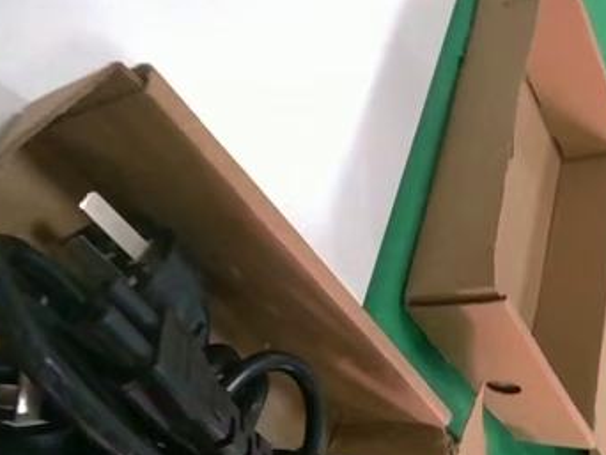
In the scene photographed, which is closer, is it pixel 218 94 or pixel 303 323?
pixel 303 323

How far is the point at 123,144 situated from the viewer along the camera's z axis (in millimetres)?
180

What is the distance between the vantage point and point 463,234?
33.3 centimetres

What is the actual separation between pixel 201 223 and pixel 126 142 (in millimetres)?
31

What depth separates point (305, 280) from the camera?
0.658 feet

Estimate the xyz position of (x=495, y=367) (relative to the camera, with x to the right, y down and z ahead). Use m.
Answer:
(0.101, 0.074, 0.360)

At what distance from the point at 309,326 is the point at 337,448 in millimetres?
76

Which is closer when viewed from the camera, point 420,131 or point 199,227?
point 199,227

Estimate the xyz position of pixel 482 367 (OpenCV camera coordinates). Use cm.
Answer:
(9.6, 7.5, 36.4)

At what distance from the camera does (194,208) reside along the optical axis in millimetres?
191

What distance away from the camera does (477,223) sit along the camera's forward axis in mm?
331

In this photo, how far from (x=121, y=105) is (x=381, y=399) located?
14.3cm

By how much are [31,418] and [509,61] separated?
318 mm

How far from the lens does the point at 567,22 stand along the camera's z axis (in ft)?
1.483

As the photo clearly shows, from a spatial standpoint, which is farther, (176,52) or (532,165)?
(532,165)

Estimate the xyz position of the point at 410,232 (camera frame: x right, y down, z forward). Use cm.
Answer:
(5.5, 0.3, 35.5)

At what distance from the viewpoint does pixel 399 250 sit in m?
0.349

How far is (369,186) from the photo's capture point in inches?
13.47

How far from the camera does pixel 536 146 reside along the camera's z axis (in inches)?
20.36

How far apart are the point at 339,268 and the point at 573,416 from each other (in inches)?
7.01

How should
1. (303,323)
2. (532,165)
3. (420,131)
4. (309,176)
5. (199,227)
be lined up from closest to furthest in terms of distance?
(199,227) → (303,323) → (309,176) → (420,131) → (532,165)

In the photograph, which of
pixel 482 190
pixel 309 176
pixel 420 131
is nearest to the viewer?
pixel 309 176

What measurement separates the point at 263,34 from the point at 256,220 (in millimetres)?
133
